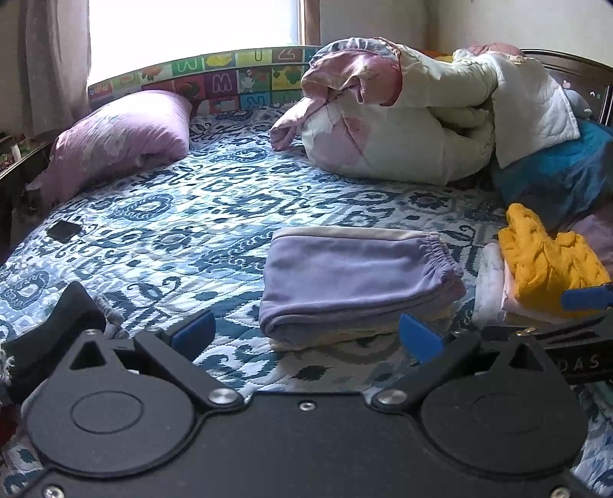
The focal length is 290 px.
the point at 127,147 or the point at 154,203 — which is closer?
the point at 154,203

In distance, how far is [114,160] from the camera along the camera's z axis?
0.84 m

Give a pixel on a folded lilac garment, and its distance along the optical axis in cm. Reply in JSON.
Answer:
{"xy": [356, 275], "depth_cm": 38.6}

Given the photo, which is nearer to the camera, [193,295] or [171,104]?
[193,295]

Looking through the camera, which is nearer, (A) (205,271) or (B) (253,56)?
(A) (205,271)

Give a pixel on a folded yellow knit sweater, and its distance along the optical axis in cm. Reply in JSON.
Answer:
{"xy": [548, 260], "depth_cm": 26.3}

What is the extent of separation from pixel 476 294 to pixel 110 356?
1.618 ft

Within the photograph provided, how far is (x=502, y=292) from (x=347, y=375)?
25.5 centimetres

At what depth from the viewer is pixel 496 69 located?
1.884 ft

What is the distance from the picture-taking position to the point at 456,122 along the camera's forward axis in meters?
0.63

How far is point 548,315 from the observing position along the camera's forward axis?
0.897ft

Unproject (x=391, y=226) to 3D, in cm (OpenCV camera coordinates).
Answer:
(18.3, -4.4, 60.8)

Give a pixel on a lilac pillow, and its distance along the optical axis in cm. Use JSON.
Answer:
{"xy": [115, 137], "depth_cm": 80.9}

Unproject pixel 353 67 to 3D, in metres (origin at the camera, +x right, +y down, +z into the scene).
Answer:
(0.101, -0.397, 0.538)

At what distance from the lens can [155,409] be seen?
50 millimetres

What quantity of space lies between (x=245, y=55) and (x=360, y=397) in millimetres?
1570

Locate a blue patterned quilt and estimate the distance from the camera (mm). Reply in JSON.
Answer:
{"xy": [192, 213], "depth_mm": 671}

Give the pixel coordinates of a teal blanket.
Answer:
(556, 179)

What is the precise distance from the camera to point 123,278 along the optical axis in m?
0.48

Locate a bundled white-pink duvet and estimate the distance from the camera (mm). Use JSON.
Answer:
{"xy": [402, 126], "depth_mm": 625}

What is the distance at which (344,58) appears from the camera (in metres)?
0.56

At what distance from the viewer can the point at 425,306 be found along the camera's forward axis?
35.8 centimetres

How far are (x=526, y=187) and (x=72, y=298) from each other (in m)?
1.02
